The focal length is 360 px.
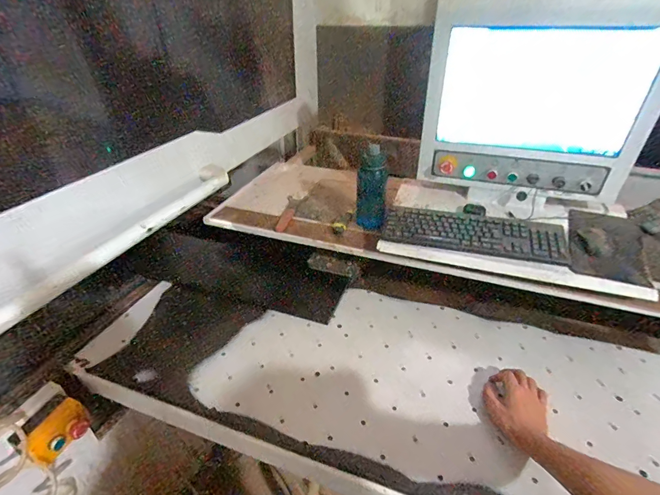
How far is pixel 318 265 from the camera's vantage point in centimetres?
106.4

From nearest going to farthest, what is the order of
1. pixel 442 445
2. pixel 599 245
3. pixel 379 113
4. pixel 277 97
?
pixel 442 445, pixel 599 245, pixel 277 97, pixel 379 113

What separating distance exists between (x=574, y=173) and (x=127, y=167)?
1301 mm

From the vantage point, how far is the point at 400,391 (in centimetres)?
75.7

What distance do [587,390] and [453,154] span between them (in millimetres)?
626

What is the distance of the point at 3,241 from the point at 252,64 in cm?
84.2

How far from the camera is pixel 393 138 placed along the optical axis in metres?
1.544

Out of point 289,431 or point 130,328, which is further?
point 130,328

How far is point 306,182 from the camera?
1292 mm

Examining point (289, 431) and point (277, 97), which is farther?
point (277, 97)

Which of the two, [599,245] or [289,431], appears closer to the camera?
[289,431]

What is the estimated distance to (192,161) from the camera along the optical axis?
4.199 ft

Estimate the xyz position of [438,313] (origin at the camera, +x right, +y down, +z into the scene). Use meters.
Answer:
(0.280, 0.170, 0.933)

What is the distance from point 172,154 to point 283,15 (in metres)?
0.595

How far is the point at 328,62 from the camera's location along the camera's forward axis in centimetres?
152.4

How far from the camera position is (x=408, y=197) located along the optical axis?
1.034 meters

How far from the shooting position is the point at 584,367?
0.792 metres

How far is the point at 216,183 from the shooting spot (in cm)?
93.7

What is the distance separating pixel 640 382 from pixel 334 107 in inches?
56.85

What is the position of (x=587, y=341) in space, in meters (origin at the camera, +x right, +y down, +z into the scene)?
(0.602, 0.221, 0.842)

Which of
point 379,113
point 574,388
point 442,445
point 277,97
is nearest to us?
point 442,445

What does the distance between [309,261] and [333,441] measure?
0.517 metres

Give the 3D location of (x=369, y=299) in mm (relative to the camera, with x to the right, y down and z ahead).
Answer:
(106, 139, 970)
